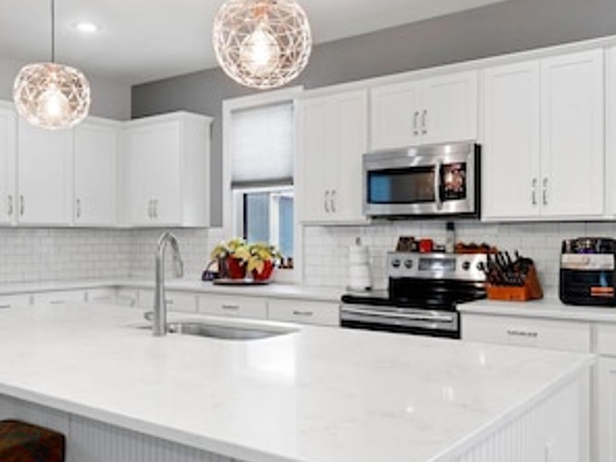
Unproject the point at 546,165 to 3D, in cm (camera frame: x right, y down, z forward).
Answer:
(132, -36, 368)

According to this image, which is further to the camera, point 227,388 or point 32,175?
point 32,175

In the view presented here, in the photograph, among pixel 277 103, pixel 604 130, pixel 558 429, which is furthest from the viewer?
pixel 277 103

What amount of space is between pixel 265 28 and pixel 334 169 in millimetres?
2379

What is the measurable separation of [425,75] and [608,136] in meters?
1.18

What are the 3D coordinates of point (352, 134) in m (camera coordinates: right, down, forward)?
(0.30, -0.65, 4.49)

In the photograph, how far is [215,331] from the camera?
110 inches

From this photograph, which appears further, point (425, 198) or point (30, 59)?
point (30, 59)

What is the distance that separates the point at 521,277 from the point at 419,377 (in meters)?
2.19

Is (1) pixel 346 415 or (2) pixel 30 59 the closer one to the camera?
(1) pixel 346 415

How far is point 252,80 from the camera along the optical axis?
238cm

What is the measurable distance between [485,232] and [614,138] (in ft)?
3.27

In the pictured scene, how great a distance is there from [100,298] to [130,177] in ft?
3.62

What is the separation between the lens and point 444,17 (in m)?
4.42

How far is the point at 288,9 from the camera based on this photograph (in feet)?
7.41

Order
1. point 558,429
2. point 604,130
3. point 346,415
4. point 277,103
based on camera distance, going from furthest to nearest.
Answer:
point 277,103 > point 604,130 > point 558,429 > point 346,415

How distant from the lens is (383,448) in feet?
3.91

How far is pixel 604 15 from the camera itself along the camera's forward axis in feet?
12.3

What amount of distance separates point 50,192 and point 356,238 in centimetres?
256

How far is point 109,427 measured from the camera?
237cm

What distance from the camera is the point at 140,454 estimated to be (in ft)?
7.52

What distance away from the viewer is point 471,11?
430cm

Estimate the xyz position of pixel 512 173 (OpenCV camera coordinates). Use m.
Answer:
(1.17, -0.33, 3.80)
